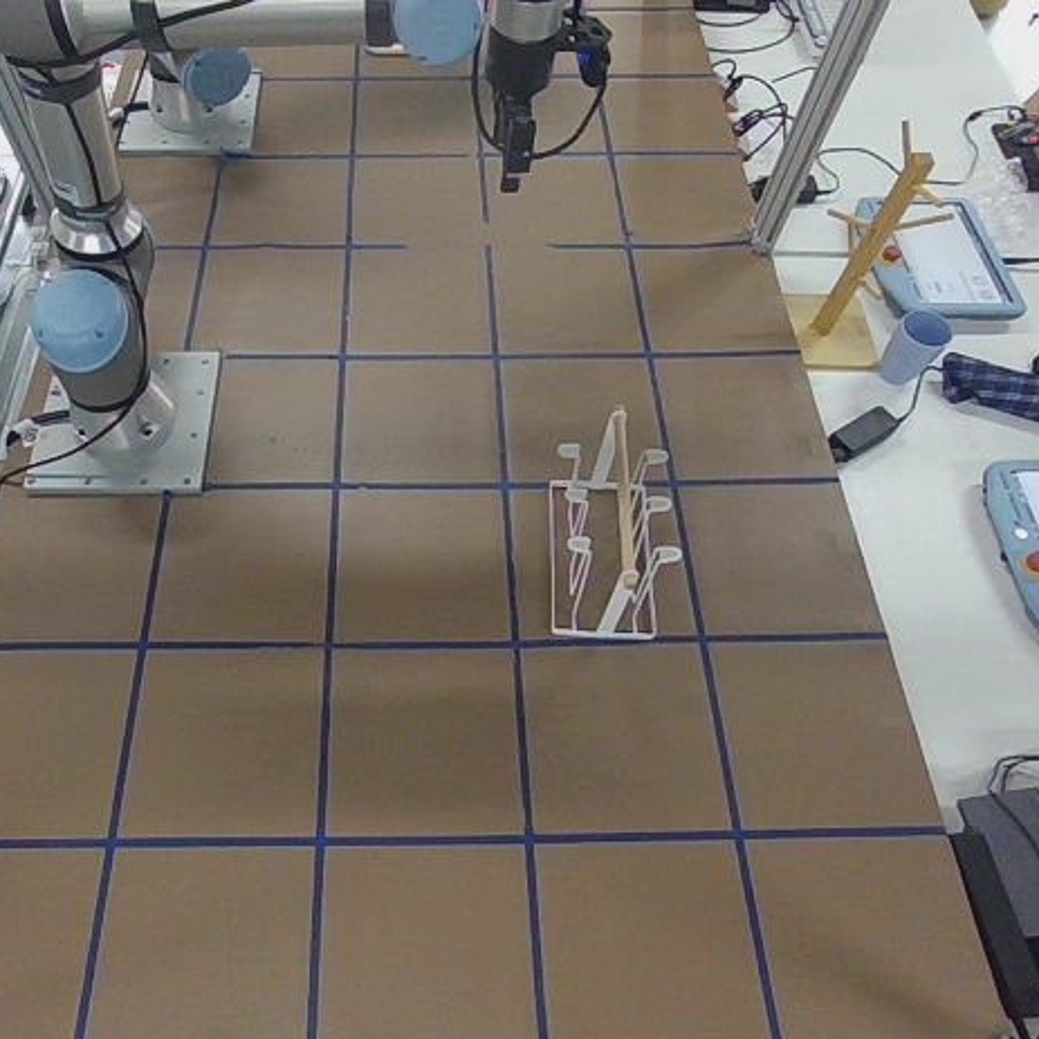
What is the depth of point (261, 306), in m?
1.349
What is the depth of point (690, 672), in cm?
104.0
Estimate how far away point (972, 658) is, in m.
1.126
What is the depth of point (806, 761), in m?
0.981
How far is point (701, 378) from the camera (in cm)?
127.0
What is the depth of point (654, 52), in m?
1.696
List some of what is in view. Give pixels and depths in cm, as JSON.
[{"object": "white wire cup rack", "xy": [604, 562], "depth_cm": 111.4}, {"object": "wooden mug tree", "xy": [833, 328], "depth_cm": 140.0}, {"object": "blue cup on desk", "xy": [921, 335], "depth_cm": 130.5}, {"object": "black power adapter", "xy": [876, 423], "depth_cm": 130.1}]
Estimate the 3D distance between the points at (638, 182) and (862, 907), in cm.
120.0
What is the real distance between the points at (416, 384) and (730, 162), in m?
0.770
